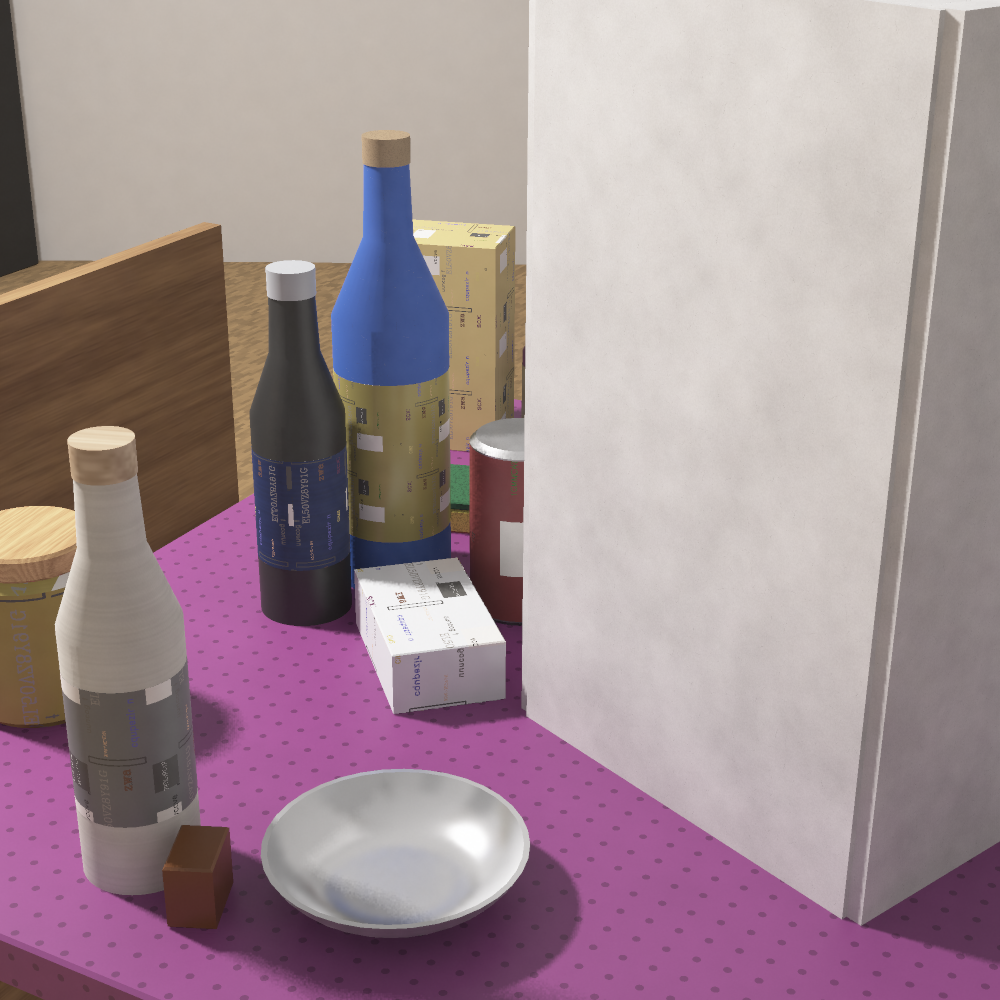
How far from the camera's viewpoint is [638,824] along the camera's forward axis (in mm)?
878

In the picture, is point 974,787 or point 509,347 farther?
point 509,347

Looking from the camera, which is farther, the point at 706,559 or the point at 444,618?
the point at 444,618

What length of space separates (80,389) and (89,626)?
2.328 feet

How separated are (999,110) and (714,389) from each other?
186mm

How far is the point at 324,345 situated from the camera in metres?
3.740

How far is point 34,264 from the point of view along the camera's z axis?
431.4cm

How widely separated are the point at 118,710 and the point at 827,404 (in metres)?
0.355

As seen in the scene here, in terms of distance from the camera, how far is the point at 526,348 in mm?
894

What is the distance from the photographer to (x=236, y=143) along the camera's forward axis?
166.62 inches

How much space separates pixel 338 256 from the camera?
14.265 feet

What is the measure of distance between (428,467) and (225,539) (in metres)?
0.192

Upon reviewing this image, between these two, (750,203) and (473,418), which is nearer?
(750,203)

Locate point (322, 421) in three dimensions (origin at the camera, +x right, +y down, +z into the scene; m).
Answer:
(-0.110, -0.048, 1.027)

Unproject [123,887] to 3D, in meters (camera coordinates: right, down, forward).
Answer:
(-0.186, 0.191, 0.820)

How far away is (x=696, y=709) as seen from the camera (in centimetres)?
85.3

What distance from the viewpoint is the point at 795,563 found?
2.526ft
